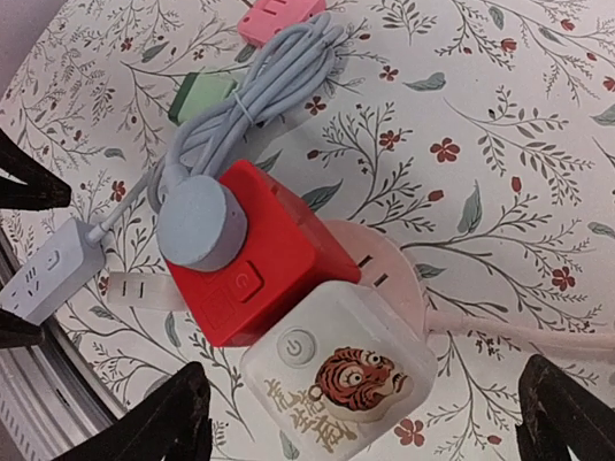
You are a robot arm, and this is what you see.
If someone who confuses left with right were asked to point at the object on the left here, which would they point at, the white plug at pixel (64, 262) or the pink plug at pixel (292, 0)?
the pink plug
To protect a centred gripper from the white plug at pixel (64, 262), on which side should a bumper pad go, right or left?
left
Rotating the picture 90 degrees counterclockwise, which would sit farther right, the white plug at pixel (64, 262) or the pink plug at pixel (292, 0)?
the white plug
